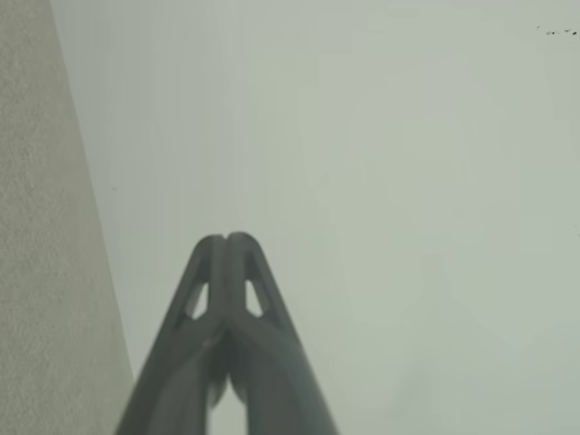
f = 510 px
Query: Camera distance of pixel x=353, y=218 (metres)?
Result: Its depth is about 0.747 metres.
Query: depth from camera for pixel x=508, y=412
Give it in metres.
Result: About 0.933 metres.
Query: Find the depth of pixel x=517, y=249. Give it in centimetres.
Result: It's roughly 74.7 centimetres from the lens.
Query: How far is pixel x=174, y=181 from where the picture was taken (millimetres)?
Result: About 698 millimetres.
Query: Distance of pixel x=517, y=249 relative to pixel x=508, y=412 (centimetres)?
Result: Somewhere around 36.1 centimetres.
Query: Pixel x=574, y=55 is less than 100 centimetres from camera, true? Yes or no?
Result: Yes.
